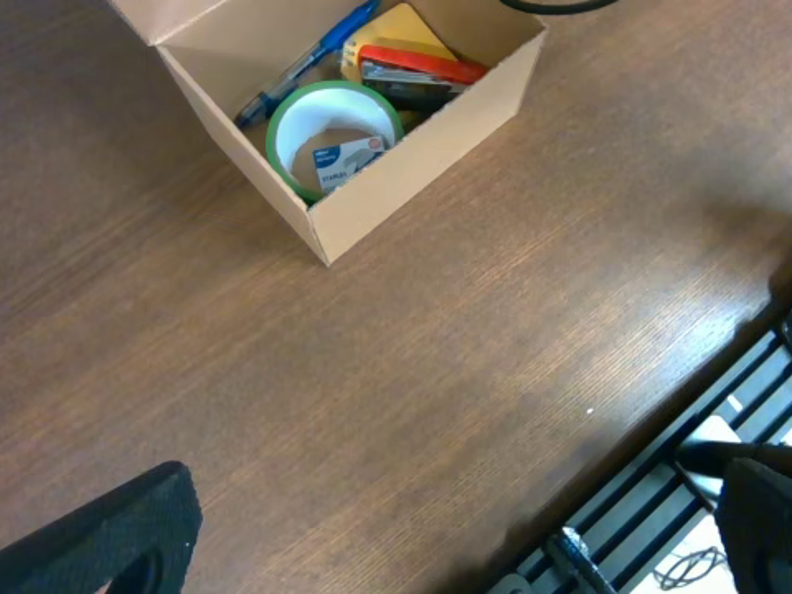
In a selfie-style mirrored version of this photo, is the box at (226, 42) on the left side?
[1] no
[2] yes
1
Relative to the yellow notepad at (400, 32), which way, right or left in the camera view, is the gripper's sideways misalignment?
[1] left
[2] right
2
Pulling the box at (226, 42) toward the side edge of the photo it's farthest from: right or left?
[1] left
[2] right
2
